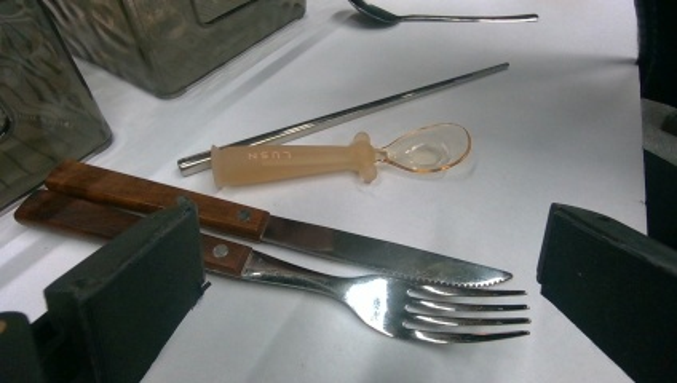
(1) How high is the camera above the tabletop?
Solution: The camera is at 0.132 m.
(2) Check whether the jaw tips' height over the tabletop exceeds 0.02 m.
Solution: yes
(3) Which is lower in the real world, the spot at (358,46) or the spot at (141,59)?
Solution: The spot at (358,46) is lower.
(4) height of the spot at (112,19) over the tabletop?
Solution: It's 0.042 m up.
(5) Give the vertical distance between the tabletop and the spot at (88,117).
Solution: Its height is 0.019 m.
